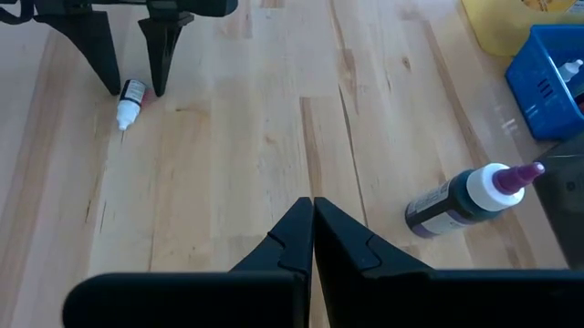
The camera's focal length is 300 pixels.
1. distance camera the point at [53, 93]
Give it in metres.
around 0.280 metres
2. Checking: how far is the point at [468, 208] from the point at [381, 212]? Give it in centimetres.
around 8.2 centimetres
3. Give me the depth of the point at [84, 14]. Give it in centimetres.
around 24.3 centimetres
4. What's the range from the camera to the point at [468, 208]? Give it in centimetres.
around 18.9 centimetres
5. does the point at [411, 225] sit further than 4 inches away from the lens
yep
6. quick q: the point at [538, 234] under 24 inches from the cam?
yep
